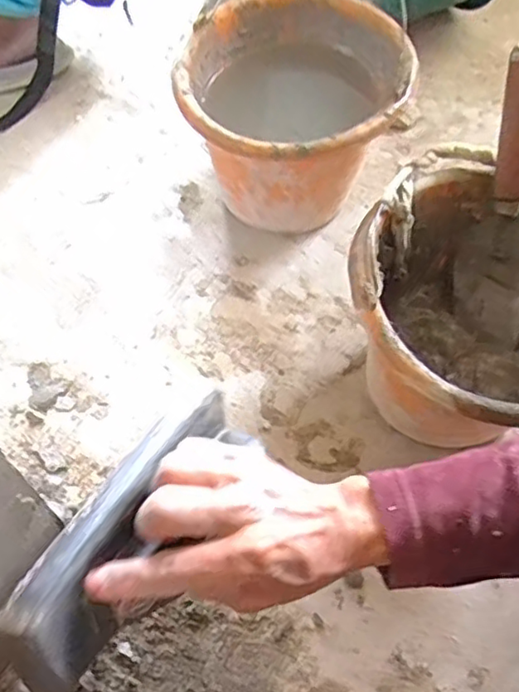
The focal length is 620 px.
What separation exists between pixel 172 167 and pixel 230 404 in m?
0.351

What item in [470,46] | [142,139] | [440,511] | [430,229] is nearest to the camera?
[440,511]

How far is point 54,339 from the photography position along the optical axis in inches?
27.77

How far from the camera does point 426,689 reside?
51.2 cm

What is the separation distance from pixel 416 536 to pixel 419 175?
0.366 metres

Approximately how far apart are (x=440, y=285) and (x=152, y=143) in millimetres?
439

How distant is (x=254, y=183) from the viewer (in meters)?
0.709

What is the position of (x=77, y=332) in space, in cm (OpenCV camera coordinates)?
(-20.9, -1.3, 71.0)

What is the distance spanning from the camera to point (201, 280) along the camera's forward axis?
75.3 centimetres

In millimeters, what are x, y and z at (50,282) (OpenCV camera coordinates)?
(-247, -73, 740)

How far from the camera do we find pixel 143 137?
2.874ft

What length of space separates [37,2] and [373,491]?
2.435 feet

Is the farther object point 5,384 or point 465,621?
point 5,384

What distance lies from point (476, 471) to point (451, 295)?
332 mm

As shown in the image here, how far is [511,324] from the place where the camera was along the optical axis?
2.094 ft

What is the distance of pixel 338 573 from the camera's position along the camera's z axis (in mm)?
338

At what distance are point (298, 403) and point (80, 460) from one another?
0.239 meters

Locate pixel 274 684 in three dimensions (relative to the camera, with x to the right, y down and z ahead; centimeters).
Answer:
(1.4, 29.8, 51.1)

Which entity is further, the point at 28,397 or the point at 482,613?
the point at 28,397

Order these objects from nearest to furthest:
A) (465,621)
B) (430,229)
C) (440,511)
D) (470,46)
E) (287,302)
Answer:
(440,511), (465,621), (430,229), (287,302), (470,46)

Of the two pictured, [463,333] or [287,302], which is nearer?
[463,333]

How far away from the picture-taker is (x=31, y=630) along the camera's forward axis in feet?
0.874

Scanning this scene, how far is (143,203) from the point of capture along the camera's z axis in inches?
32.12
